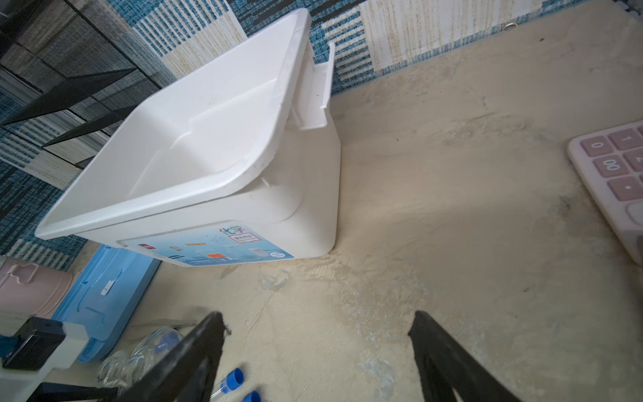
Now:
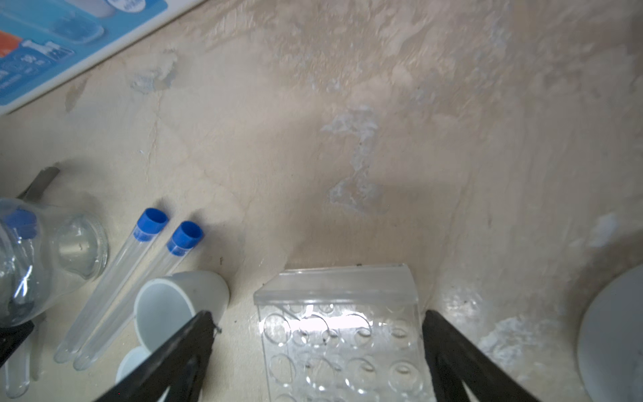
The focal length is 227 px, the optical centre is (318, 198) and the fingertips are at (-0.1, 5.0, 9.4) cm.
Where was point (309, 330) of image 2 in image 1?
out of view
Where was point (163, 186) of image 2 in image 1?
[250, 353]
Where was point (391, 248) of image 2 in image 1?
out of view
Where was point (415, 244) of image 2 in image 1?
out of view
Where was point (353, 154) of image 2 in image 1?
[375, 395]
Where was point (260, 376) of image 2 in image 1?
out of view
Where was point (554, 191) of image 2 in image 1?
out of view
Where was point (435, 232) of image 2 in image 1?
out of view
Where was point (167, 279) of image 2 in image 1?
out of view
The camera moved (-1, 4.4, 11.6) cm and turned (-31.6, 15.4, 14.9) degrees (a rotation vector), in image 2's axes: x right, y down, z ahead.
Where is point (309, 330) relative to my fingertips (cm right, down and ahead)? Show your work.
Same point in image 1: out of view, so can't triangulate
Estimated depth: about 10.4 cm
Right of the camera: about -0.4 cm
Down from the camera: about 5.7 cm
From the fingertips = (right, down, depth) - fingertips = (-0.4, 5.7, 10.4) - (-0.1, 5.0, 9.4) = (-0.3, 0.7, 1.0) cm
Between the fingers? maybe
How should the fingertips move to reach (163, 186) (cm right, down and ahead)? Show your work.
Same point in image 1: (250, 353)
Lens distortion: small, but non-square pixels can throw off triangulation
Estimated depth: about 16.7 cm
Right of the camera = (x - centre x) * depth / focal length = (163 - 318) * 16.7 / 227 = -11.4 cm
Down from the camera = (y - centre y) * depth / focal length = (186 - 198) * 16.7 / 227 = -0.9 cm
From the fingertips = (right, down, depth) - fingertips = (-11.4, -0.9, 16.7) - (-0.1, 5.0, 9.4) = (-11.3, -5.9, 7.3) cm
Between the fingers? no
